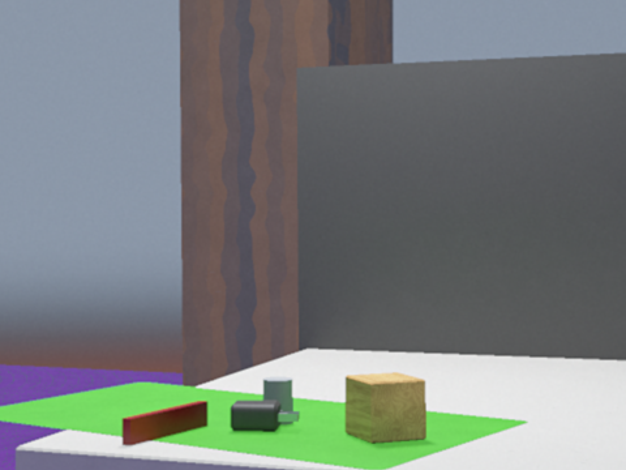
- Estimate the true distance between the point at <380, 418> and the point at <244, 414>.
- About 0.115 m.
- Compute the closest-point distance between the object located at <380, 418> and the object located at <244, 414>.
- About 0.038 m.
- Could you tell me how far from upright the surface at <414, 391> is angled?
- About 0°.
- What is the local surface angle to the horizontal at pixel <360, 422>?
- About 90°.
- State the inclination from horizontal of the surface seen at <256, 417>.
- About 88°.
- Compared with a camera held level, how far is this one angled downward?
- About 2°.
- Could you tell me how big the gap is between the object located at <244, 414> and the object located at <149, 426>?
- About 0.022 m.
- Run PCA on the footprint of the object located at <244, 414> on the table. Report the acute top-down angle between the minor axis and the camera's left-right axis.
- About 85°.
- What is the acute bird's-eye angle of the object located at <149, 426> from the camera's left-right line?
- About 60°.
